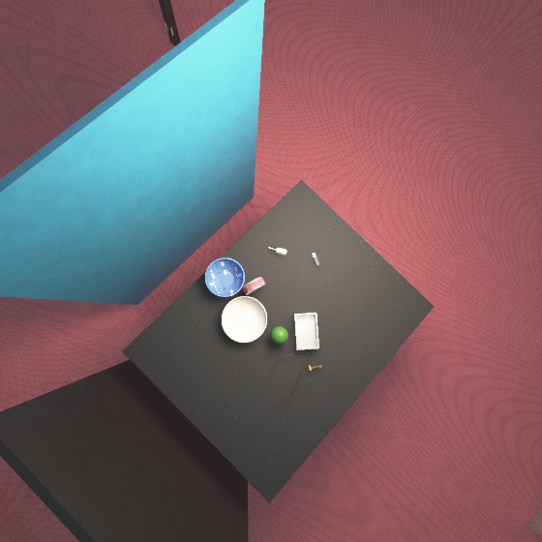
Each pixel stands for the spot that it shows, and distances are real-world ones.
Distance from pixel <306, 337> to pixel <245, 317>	24.6 cm
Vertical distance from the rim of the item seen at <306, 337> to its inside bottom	2.8 cm
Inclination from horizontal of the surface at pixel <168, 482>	90°
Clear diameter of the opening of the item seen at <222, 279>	13.7 cm
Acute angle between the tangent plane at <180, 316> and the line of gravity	90°
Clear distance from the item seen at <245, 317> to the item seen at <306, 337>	10.5 cm
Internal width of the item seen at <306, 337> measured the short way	7.7 cm
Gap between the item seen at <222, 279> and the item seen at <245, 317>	1.5 cm
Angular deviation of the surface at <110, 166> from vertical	0°
